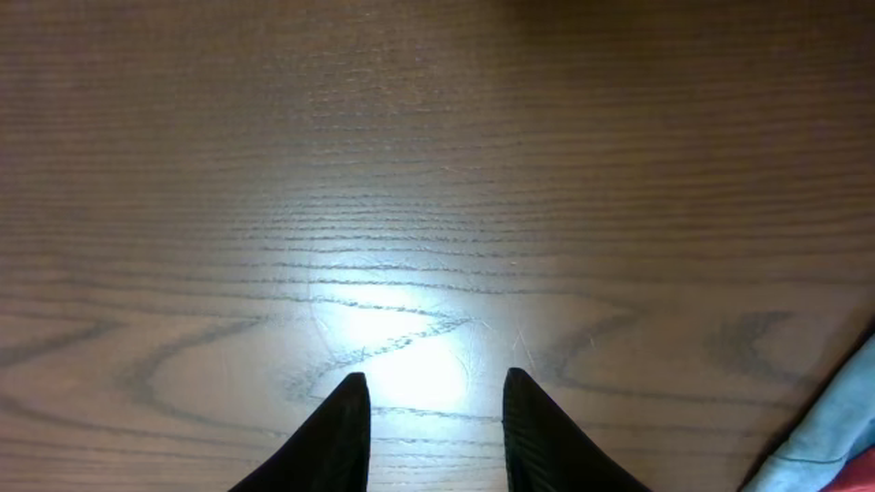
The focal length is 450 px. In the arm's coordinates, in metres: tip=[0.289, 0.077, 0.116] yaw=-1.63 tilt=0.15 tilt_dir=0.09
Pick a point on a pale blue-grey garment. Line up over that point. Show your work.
Pale blue-grey garment: at (834, 435)
Going straight down, the gripper lands at: (440, 243)
Error right in the image ≈ 0.205 m
Error up in the image ≈ -0.098 m
Image right, in the arm's axes = (cos(yaw), sin(yaw)) = (cos(-1.63), sin(-1.63)) = (-0.059, -0.998)
Image up, in the arm's axes = (-sin(yaw), cos(yaw)) = (0.998, -0.059)
Move = error right × image right + error up × image up = 0.205 × (-0.059, -0.998) + (-0.098) × (0.998, -0.059) = (-0.110, -0.199) m
Goal = tip + move = (0.289, 0.077) + (-0.110, -0.199) = (0.179, -0.122) m
Distance to move = √((-0.110)² + (-0.199)²) = 0.227 m
Lined up to begin with (within 0.02 m)? 0.227 ≥ 0.02, so no
